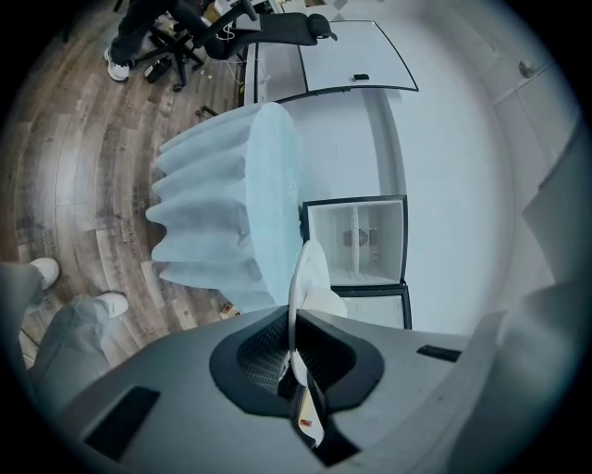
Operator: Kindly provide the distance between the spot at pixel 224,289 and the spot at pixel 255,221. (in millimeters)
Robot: 216 mm
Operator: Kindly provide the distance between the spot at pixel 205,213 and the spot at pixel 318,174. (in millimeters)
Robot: 1003 mm
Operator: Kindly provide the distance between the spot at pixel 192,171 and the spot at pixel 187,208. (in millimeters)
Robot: 90 mm
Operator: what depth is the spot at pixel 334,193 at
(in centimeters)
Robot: 106.9 cm
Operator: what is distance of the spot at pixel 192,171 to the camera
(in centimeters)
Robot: 27.2 cm
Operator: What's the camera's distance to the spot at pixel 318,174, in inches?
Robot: 42.4 in
